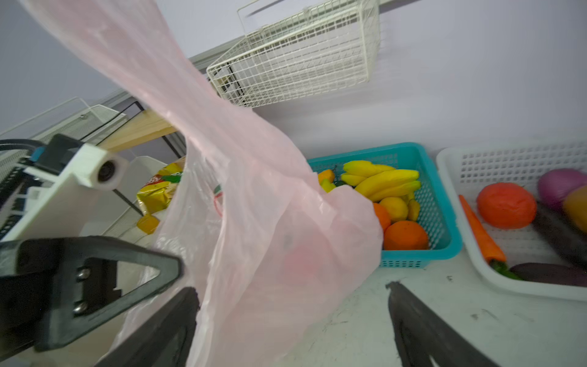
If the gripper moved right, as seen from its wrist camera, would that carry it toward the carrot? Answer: yes
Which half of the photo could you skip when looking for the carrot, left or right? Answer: left
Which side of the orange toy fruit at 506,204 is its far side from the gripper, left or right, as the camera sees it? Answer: right
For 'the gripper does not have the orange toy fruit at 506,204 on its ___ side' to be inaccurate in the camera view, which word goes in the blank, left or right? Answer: right
